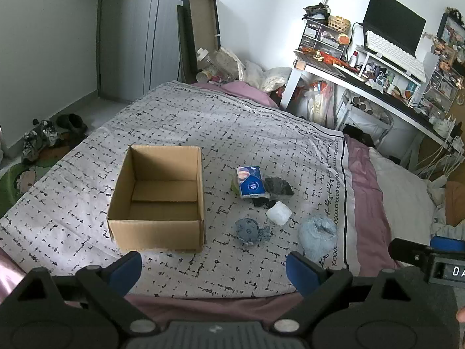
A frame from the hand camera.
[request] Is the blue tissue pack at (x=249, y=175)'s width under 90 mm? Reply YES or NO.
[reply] YES
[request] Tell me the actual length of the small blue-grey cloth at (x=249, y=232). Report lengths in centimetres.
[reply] 7.1 cm
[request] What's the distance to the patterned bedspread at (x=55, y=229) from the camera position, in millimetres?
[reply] 409 mm
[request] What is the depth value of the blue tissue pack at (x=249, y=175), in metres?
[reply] 0.516 m
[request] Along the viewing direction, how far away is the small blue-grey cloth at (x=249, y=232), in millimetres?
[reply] 450 mm
